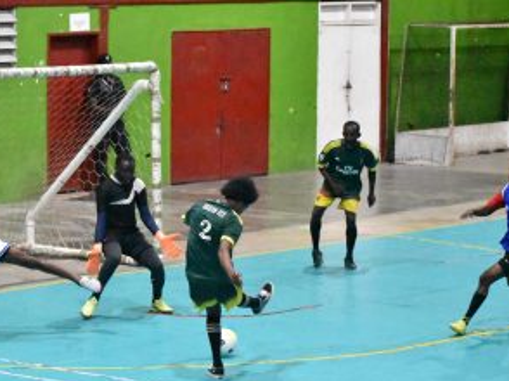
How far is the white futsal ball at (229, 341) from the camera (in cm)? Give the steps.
Opposite edges: (226, 327), (226, 355)
Physical size ≈ 29.5 cm
Apparent size = 355 − 327 = 28 px
Focal length ≈ 1690 px
Depth = focal length × physical size / apparent size = 1690 × 29.5 / 28 = 1780.5 cm
